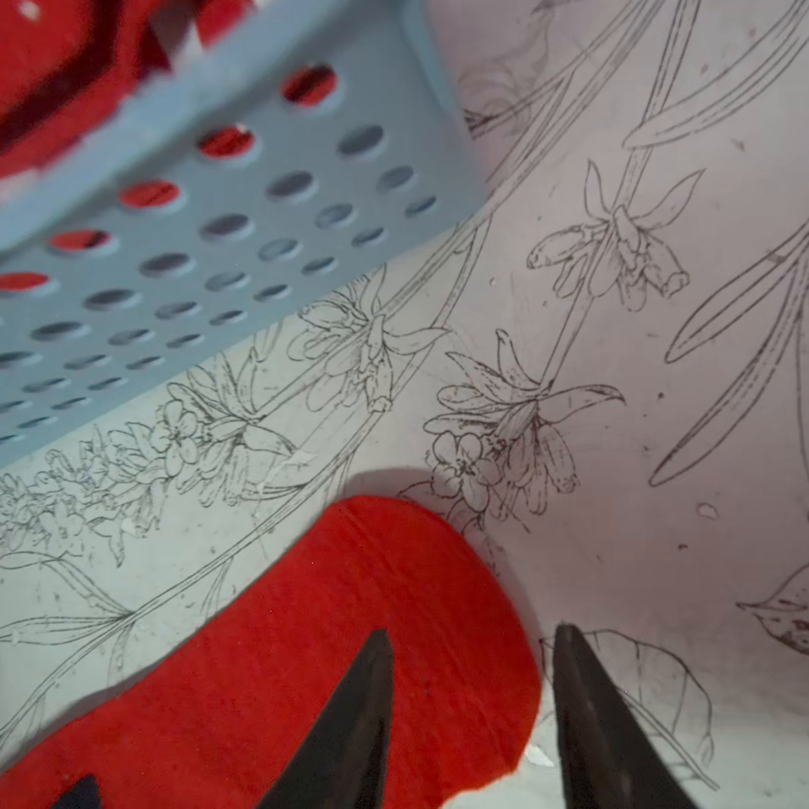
[INFO] gripper-frame in-plane gripper move to the blue basket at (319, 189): 0.030 meters to the left and 0.082 meters up.
[INFO] tool-frame move to the snowflake sock: 0.089 meters to the left, 0.068 meters down and 0.021 meters forward.
[INFO] jaw tips to the blue basket forward along the approach axis: 0.031 meters.
